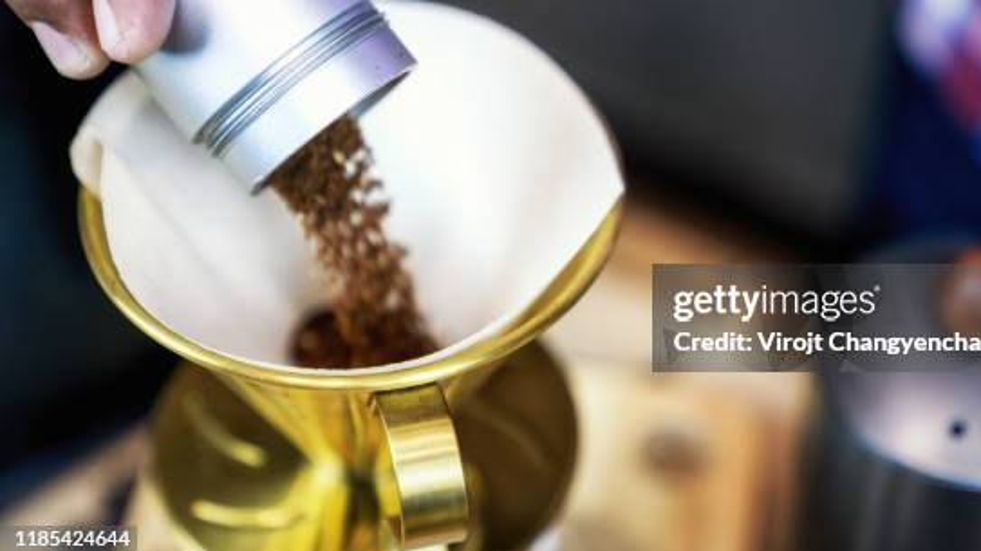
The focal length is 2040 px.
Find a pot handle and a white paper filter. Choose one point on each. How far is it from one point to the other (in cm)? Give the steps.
Pot handle: pixel (420, 468), depth ≈ 39.4 cm
White paper filter: pixel (436, 167), depth ≈ 48.4 cm
Gap across the image ≈ 5.9 cm
Depth gap = 48.4 − 39.4 = 9.0 cm
Straight-line distance = √(gap across the image² + depth gap²) = √(5.9² + 9.0²) = 10.8 cm
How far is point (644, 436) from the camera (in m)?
0.56
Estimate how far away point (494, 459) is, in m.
0.49
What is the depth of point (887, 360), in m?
0.48
